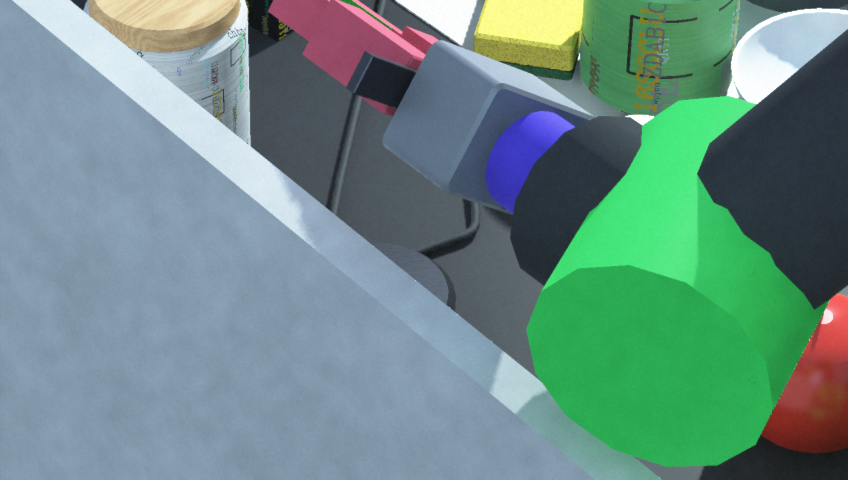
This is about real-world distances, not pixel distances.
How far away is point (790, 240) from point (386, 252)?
22.17 inches

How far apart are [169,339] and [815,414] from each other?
344 mm

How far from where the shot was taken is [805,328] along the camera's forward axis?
130.0cm

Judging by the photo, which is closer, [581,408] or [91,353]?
[581,408]

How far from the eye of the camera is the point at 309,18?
1479mm

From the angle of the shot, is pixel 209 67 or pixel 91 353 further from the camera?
pixel 209 67

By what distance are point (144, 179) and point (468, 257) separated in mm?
378

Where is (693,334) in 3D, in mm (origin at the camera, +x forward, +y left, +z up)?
(1271, -99, -35)

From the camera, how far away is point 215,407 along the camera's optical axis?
1.57m

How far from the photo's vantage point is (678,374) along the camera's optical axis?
128.7 centimetres

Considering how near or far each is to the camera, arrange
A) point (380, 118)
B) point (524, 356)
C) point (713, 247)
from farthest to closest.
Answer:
point (380, 118), point (524, 356), point (713, 247)

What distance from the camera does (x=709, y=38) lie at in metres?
1.92

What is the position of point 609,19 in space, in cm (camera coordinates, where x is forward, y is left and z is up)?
(192.0, -10.3, 12.2)

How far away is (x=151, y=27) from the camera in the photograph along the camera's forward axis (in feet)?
5.93

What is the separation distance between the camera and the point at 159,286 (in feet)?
5.12

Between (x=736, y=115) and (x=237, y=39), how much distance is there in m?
0.56

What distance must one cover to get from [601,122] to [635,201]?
6.6 cm

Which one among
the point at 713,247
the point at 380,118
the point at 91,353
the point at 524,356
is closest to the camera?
the point at 713,247

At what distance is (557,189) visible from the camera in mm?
1337

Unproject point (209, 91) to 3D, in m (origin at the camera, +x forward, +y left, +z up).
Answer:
(1.838, 0.114, 0.079)

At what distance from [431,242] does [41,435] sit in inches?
10.02

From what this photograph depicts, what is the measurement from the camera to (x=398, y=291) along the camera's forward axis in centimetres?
141.3

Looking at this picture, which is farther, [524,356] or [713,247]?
[524,356]
